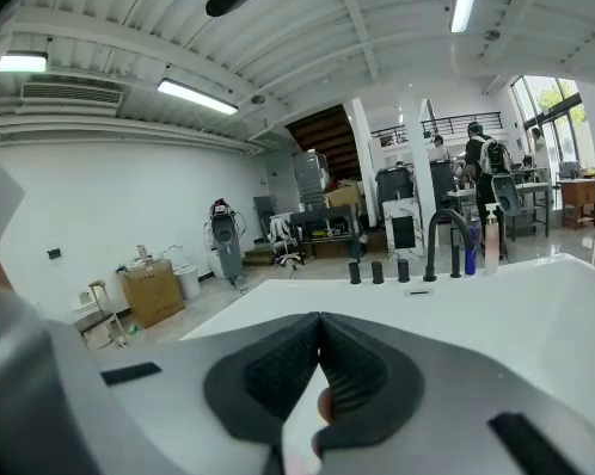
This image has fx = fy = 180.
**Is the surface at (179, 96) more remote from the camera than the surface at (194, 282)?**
nope

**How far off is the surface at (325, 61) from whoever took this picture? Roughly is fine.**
185 centimetres

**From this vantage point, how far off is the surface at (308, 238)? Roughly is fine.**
325 centimetres

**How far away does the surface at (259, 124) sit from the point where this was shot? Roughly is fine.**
336 centimetres

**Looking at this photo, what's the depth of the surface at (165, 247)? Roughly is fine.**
275 centimetres

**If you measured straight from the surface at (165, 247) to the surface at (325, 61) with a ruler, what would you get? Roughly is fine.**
377 centimetres

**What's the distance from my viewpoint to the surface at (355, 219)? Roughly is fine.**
263 centimetres

